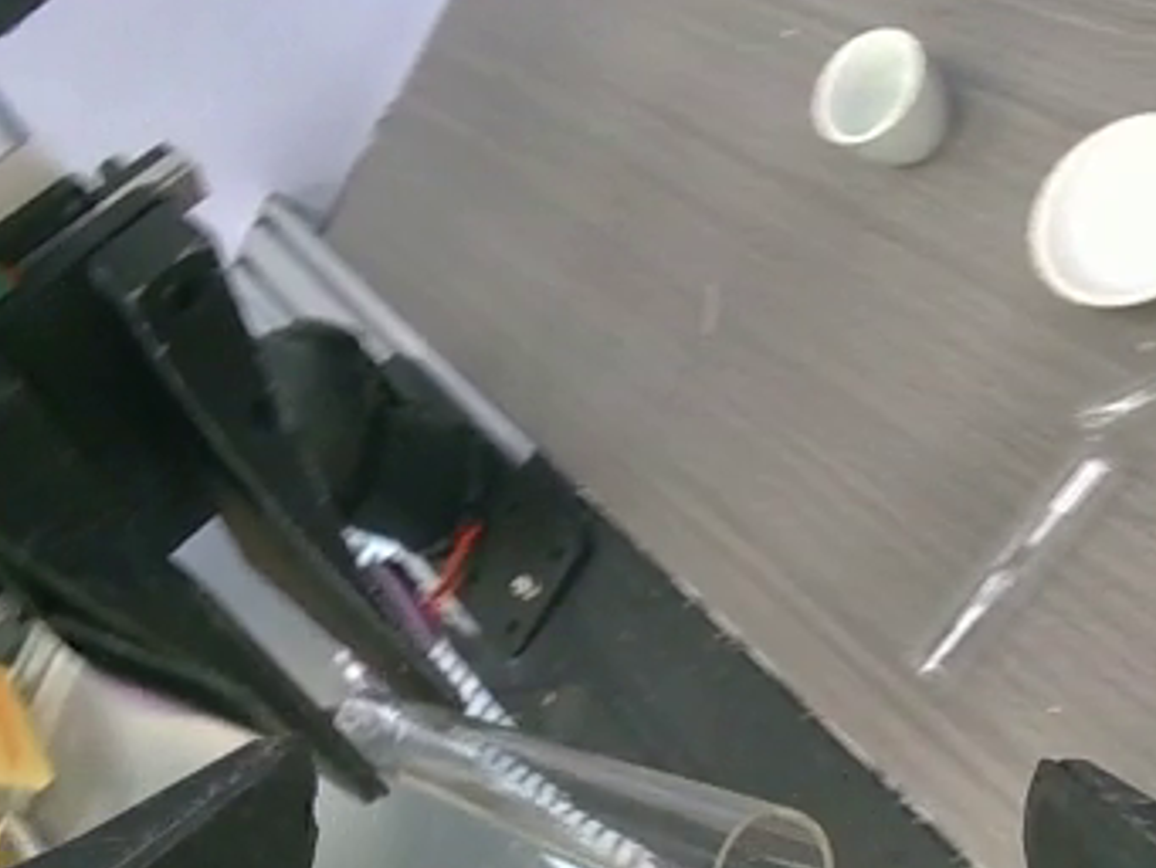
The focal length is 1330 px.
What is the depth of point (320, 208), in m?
0.850
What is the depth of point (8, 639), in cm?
94.7
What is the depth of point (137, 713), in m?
0.831
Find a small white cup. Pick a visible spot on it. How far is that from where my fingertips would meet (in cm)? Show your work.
Where the fingertips would meet: pixel (664, 766), depth ≈ 14.9 cm
Small white cup: pixel (876, 96), depth ≈ 50.8 cm
Forward = object depth − fingertip depth = 50.8 − 14.9 = 35.9 cm
Right of the fingertips ≈ 7.4 cm
Down from the fingertips ≈ -21.3 cm
Distance = √(forward² + right² + down²) = √(35.9² + 7.4² + (-21.3)²) = 42.4 cm
